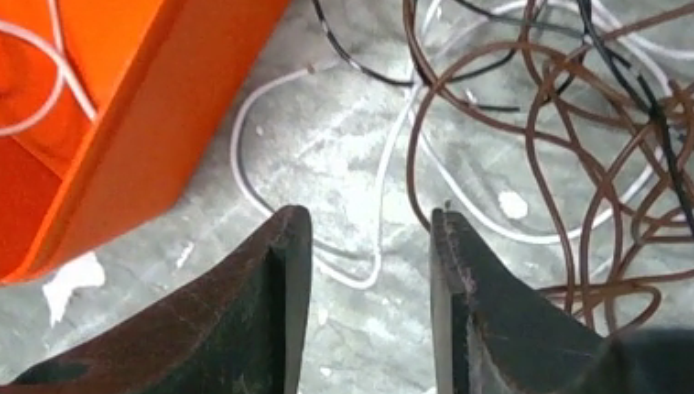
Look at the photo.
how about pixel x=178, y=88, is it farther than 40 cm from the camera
No.

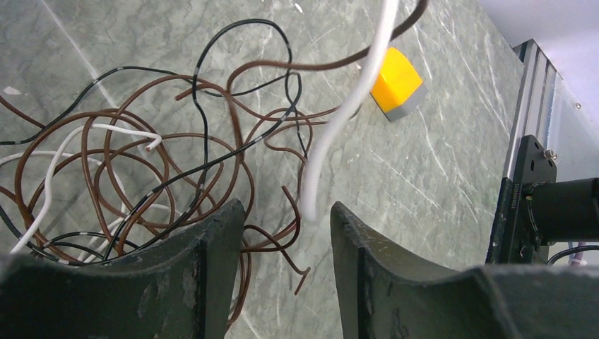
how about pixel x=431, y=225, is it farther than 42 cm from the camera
No.

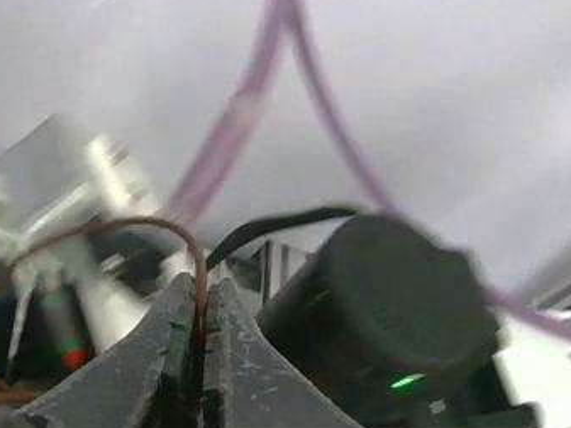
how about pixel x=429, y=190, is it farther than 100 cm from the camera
No.

